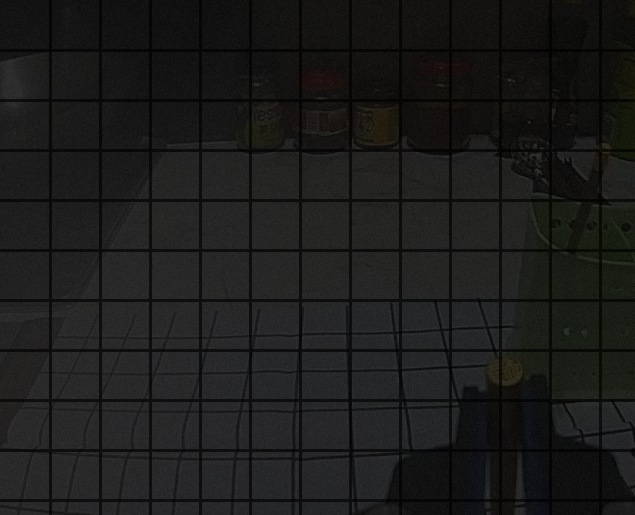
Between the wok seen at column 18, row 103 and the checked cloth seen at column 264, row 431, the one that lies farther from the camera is the wok.
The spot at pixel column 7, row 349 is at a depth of 567 millimeters.
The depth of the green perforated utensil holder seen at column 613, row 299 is 367 millimeters.
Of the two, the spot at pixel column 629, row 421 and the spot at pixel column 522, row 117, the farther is the spot at pixel column 522, row 117.
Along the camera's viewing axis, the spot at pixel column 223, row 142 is 916 millimeters out.
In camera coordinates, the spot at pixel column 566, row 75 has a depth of 789 millimeters.
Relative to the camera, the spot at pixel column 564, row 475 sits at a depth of 85 millimeters.
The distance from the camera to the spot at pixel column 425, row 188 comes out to 743 millimeters.
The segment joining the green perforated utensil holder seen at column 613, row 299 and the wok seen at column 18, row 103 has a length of 816 millimeters.
